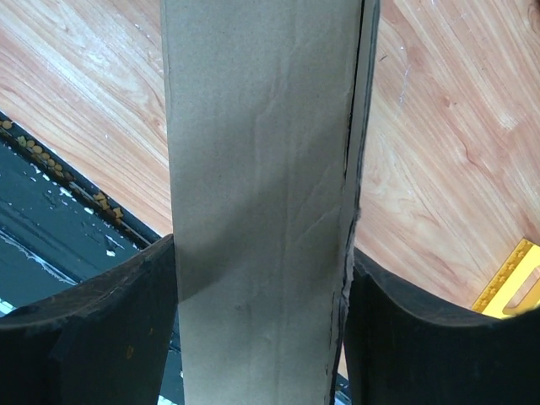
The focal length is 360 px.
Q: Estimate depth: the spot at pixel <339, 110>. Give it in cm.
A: about 10.9cm
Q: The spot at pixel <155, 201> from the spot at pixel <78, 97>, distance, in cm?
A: about 9.9cm
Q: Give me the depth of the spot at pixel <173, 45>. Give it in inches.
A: about 4.2in
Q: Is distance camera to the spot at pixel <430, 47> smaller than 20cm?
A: no
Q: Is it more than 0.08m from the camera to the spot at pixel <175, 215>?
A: yes
